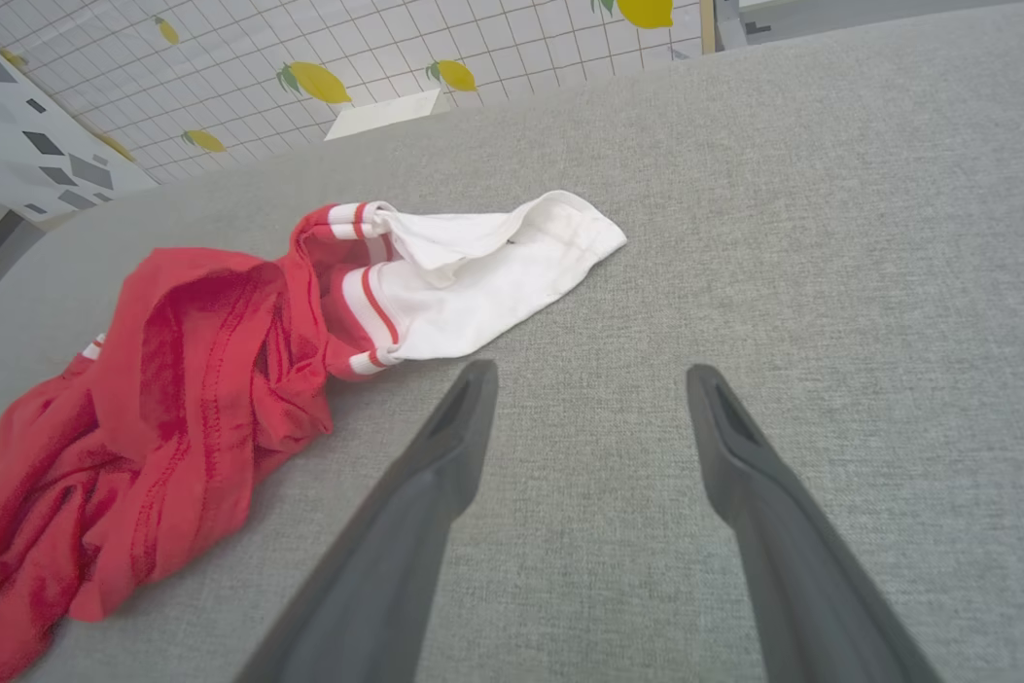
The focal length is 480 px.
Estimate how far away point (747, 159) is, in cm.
24.6
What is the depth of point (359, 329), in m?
0.216
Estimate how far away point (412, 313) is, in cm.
22.2
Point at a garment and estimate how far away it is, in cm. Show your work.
Pixel: (123, 462)
Opposite edges: (146, 260), (287, 456)
Size in pixels = sqrt((287 - 146)**2 + (456 - 260)**2) = 241 px
Physical size ~ 10.0 cm
Distance from the camera = focal length * physical size / size in pixels = 480 * 10.0 / 241 = 19.9 cm
